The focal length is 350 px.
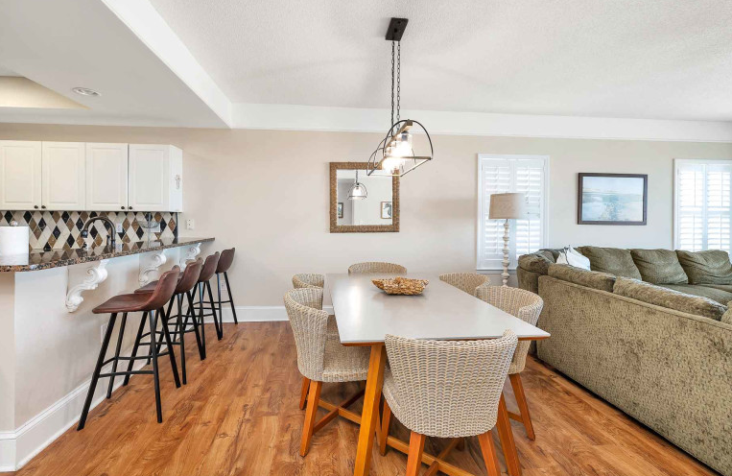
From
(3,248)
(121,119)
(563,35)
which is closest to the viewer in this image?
(3,248)

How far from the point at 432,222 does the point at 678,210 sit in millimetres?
3324

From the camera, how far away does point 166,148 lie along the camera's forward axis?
148 inches

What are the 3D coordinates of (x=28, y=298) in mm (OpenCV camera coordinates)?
(-1740, 314, 1777)

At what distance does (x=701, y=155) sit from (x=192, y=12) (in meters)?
6.15

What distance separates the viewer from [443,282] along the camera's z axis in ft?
9.36

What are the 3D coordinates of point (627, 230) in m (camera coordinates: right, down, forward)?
(3.46, -0.09, 4.67)

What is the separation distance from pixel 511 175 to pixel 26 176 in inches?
215

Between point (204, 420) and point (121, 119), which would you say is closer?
point (204, 420)

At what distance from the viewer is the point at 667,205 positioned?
15.4 ft

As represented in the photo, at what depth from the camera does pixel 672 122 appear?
184 inches

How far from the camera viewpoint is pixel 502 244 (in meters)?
4.50

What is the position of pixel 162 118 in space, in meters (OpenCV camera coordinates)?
(-2.21, -1.29, 3.76)

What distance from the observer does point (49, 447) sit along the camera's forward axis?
72.2 inches

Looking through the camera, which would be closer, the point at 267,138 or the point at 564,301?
the point at 564,301

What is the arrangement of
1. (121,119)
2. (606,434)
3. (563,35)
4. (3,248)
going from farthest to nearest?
(121,119), (563,35), (606,434), (3,248)

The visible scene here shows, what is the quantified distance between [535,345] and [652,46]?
8.58ft

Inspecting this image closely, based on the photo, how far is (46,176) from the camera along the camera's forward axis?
3.57 metres

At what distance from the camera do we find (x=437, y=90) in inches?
145

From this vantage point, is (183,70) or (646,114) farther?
(646,114)

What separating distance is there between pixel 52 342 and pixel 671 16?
172 inches

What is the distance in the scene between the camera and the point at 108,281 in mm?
2445

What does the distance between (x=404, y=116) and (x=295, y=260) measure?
86.9 inches
